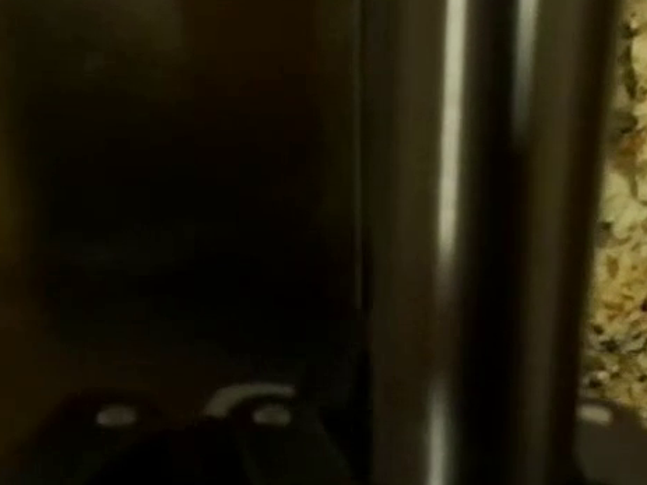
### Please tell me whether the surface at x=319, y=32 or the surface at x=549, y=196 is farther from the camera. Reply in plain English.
Probably the surface at x=319, y=32.

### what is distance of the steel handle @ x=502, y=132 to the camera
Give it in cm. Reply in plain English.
Estimated at 8.9 centimetres.

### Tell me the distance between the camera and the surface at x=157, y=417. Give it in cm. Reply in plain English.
It's 12.6 centimetres away.

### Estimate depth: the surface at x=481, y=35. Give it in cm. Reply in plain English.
About 8.6 centimetres from the camera.

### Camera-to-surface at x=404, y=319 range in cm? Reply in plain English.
That's 10.1 centimetres.

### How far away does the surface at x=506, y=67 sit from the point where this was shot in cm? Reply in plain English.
8.7 centimetres from the camera.

